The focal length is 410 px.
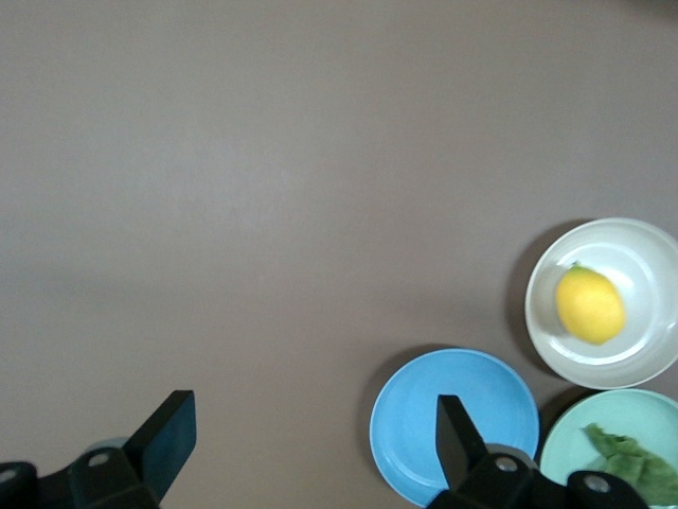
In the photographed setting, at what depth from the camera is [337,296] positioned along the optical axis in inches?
19.49

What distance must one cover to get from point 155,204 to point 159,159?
0.053m

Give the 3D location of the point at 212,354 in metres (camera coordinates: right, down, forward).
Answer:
(-0.159, 0.117, 0.501)

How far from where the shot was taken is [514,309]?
1.620ft

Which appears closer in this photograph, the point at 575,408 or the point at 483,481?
the point at 483,481

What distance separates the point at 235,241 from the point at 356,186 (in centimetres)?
15.8

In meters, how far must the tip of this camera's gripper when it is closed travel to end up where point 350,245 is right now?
0.337

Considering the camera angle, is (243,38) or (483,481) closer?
(483,481)

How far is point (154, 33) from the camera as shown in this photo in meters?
0.479

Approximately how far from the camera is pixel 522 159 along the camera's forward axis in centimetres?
48.3

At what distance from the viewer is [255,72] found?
48.0 cm

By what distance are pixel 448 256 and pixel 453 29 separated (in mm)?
265

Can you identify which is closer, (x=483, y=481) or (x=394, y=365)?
(x=483, y=481)

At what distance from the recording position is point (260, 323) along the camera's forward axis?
498 mm

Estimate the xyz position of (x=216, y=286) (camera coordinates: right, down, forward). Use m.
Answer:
(-0.152, 0.033, 0.496)

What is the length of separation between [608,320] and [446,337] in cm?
17.2

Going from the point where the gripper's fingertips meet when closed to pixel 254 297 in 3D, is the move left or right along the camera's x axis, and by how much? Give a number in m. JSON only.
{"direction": "left", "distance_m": 0.095}

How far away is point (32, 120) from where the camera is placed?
48.6 centimetres

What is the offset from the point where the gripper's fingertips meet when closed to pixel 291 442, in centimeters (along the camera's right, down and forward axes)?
(-5.2, 16.5, 34.2)

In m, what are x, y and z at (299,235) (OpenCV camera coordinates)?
(-0.051, -0.028, 0.491)

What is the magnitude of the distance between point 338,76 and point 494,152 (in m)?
0.203

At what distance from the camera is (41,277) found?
19.58 inches

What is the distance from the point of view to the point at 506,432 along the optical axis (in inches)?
19.35

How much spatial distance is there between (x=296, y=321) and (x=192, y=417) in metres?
0.348

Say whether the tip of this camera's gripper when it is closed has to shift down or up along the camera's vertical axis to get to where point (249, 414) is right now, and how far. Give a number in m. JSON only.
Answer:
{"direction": "down", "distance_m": 0.129}
